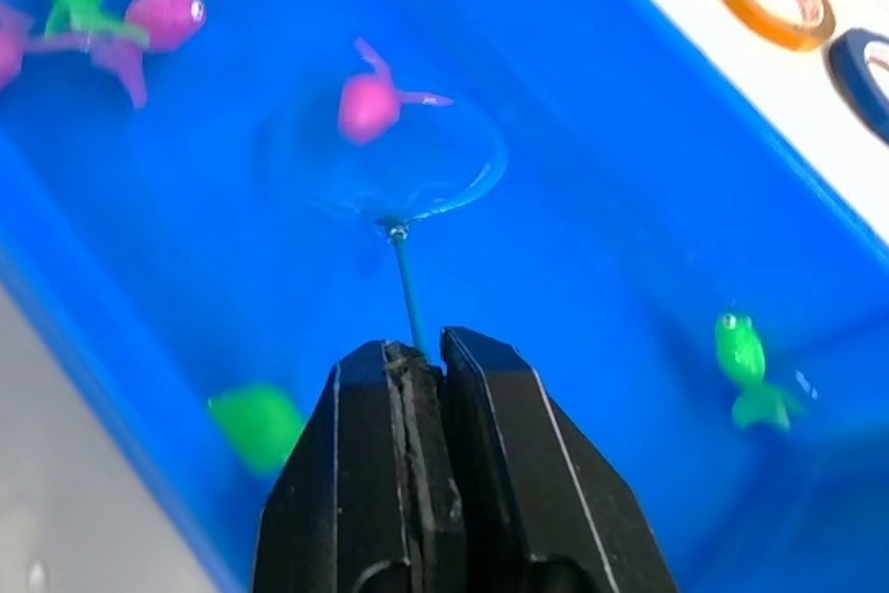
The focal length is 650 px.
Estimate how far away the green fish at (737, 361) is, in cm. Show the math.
True size ~ 3.7 cm
Edges: (717, 326), (774, 425)
Size in pixels = sqrt((774 - 717)**2 + (425 - 326)**2) = 114 px
Depth = focal length * true size / size in pixels = 650 * 3.7 / 114 = 21.1 cm
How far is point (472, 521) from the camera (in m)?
0.068
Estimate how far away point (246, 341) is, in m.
0.168
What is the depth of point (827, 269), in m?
0.192
